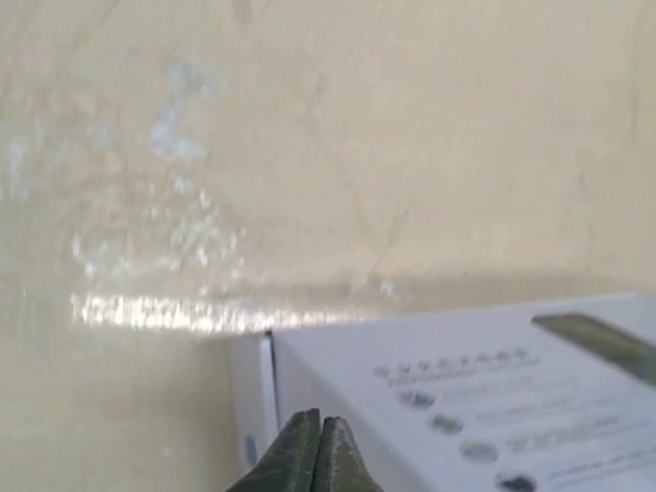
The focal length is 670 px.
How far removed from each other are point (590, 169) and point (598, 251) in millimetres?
64

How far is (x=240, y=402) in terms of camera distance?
35.2cm

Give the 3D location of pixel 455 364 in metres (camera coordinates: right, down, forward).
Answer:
(0.058, 0.055, 0.300)

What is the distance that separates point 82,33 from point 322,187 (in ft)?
0.500

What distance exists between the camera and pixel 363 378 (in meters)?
0.279

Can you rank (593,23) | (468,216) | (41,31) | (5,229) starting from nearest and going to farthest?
(5,229)
(41,31)
(468,216)
(593,23)

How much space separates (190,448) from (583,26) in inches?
16.95

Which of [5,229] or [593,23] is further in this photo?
[593,23]

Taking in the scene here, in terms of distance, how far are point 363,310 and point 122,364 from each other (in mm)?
145

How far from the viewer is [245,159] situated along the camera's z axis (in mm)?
392

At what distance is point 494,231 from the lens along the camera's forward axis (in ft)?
1.518

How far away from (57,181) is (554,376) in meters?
0.262

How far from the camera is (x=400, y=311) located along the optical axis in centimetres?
42.1

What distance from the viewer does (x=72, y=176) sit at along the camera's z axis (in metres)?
0.350

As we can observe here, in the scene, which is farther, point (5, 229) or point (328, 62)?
point (328, 62)

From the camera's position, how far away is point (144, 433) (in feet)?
1.126

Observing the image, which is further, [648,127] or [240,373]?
[648,127]

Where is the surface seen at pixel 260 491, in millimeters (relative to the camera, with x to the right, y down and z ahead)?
(-10, 36, 95)

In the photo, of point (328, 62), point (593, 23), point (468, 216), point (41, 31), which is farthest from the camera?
point (593, 23)

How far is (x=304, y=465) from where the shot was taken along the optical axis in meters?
0.107

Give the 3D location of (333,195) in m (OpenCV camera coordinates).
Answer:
(0.004, -0.030, 0.413)

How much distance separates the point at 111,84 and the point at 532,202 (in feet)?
0.954

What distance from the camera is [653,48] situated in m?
0.565
